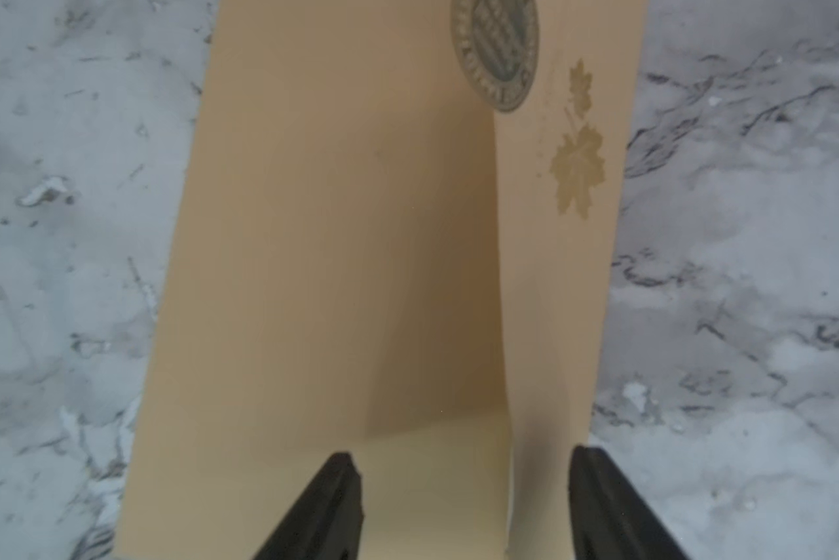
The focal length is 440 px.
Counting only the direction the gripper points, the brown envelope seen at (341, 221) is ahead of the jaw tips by 0.026 meters.
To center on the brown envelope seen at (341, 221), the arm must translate left.
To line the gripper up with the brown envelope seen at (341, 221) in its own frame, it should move 0.026 meters left and 0.045 meters up.
